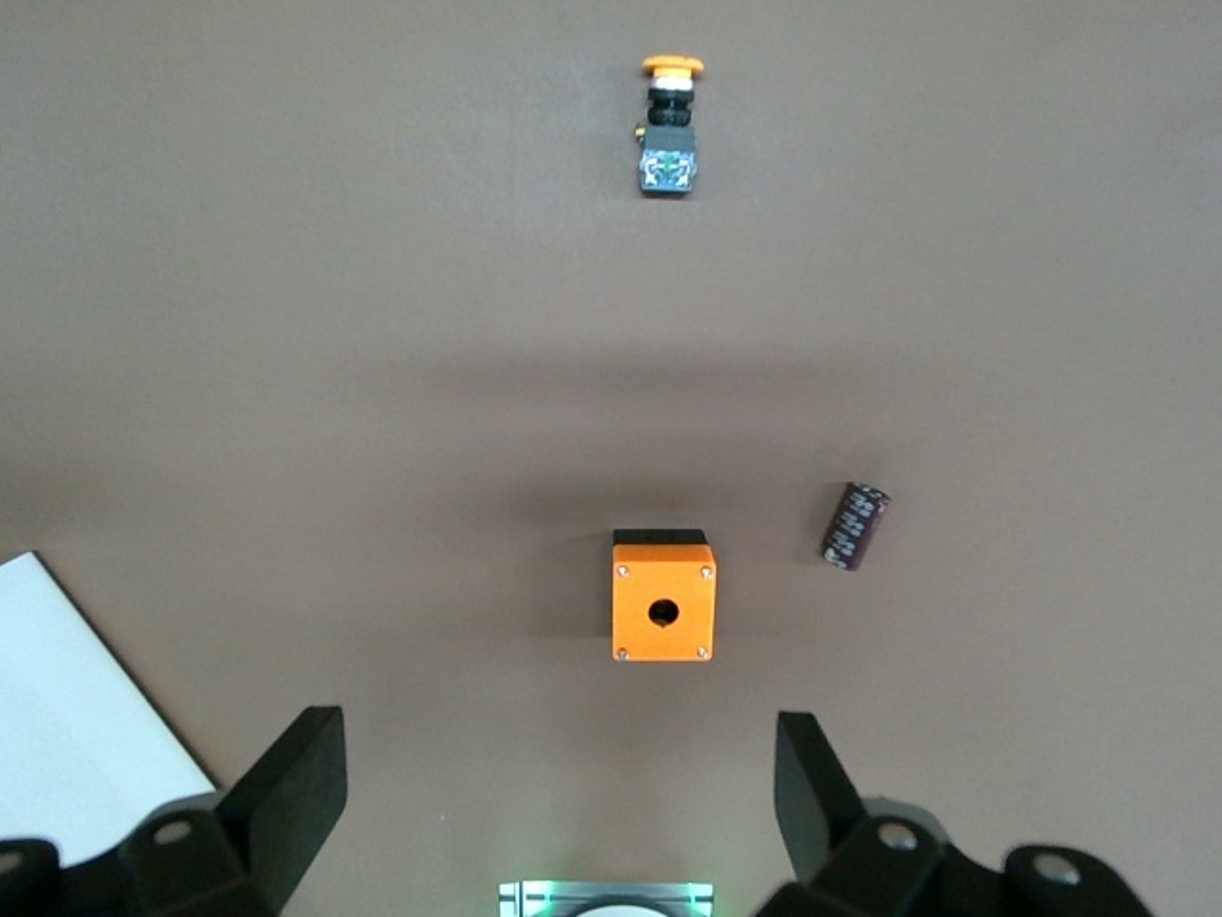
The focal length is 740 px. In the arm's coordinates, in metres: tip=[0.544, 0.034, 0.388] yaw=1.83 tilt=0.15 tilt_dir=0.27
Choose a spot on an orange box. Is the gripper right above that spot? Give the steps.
Orange box: pixel (663, 568)
Spot straight below the gripper: (594, 403)
Error right in the picture: about 0.048 m
Error up in the picture: about -0.109 m
Picture right, in the arm's axes = (cos(yaw), sin(yaw)) = (cos(1.83), sin(1.83)) = (-0.256, 0.967)
Picture up, in the arm's axes = (-sin(yaw), cos(yaw)) = (-0.967, -0.256)
Move = error right * picture right + error up * picture up = 0.048 * (-0.256, 0.967) + (-0.109) * (-0.967, -0.256) = (0.093, 0.074) m
New position = tip + move = (0.544, 0.034) + (0.093, 0.074) = (0.637, 0.108) m
Distance to move = sqrt(0.093^2 + 0.074^2) = 0.119 m
Lined up (within 0.02 m)? 0.119 >= 0.02, so no
